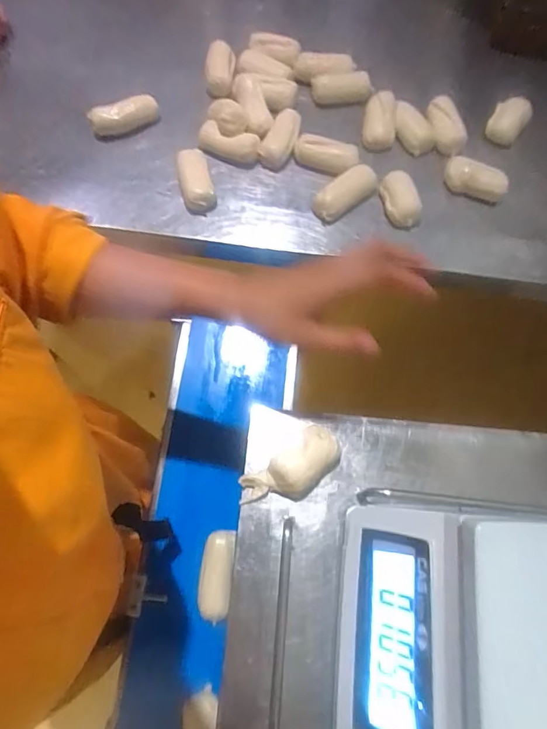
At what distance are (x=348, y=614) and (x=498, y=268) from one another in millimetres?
453

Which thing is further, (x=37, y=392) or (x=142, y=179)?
(x=142, y=179)

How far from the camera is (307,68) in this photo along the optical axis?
2.206 ft

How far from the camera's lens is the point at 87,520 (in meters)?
0.238

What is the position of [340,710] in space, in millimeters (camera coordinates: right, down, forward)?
(52, 266, 338)

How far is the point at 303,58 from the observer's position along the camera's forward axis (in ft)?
2.198

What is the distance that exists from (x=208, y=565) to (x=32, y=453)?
0.387m

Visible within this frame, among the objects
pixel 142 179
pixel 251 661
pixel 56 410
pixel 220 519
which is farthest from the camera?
pixel 142 179

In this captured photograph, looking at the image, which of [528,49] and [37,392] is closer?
[37,392]

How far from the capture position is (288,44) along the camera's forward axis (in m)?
0.674

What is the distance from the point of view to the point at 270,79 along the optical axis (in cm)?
67.6

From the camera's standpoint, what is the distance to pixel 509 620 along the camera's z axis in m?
0.334

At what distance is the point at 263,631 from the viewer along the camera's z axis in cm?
37.6

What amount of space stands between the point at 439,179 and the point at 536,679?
0.575 meters

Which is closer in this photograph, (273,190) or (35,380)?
(35,380)

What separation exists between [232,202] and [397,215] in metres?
0.230

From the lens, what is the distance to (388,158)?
640mm

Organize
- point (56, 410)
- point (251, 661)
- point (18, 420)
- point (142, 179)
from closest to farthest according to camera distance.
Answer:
point (18, 420) → point (56, 410) → point (251, 661) → point (142, 179)

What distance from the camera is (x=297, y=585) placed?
0.389 meters

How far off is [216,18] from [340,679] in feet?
3.674

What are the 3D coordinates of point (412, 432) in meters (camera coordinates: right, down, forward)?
(0.127, 0.062, 0.401)

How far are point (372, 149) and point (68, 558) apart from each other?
2.083 feet

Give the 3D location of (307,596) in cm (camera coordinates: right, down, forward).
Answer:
(3.0, 20.3, 38.4)
